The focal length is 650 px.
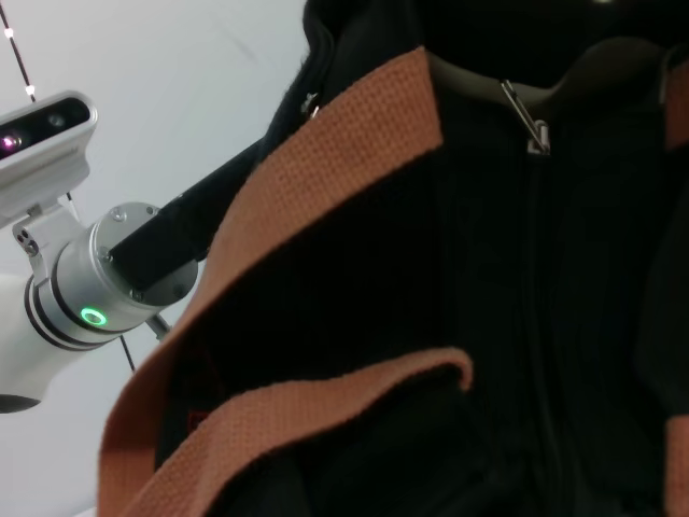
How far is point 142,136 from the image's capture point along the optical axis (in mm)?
725

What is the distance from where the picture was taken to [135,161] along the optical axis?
72.3cm

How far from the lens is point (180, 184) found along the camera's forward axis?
2.439 feet

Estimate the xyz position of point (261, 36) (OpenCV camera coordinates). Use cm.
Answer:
(-10.8, -26.6, 77.9)

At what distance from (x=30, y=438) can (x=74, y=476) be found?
0.208ft

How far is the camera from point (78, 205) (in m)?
0.70

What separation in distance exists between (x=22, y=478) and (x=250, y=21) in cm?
56.5

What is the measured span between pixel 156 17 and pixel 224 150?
0.523 ft

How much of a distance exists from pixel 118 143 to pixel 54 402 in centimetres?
28.5

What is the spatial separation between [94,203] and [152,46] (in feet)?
0.61

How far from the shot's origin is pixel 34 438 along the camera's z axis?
69.3cm

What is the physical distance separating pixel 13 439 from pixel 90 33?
1.428 feet

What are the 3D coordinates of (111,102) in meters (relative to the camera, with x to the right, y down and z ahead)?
(-0.260, -0.170, 0.712)

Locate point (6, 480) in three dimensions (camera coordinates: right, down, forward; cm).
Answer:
(-35.8, 23.0, 68.3)

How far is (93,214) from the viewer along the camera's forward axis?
706mm

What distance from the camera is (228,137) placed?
766 millimetres

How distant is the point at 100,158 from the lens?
708 mm

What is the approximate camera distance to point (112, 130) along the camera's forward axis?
2.337 feet
